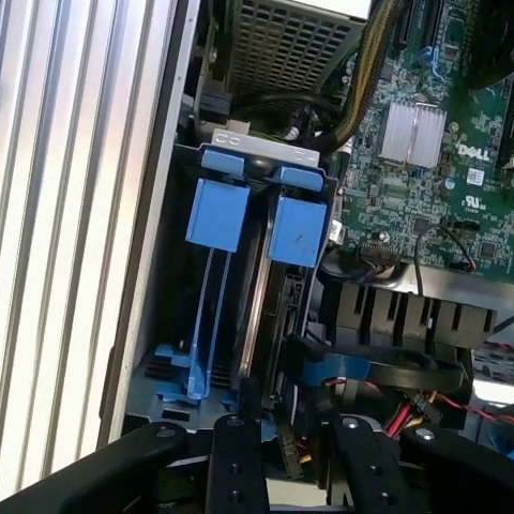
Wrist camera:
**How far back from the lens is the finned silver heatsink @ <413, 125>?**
~30.9 centimeters

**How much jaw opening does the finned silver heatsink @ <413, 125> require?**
~4.6 centimeters

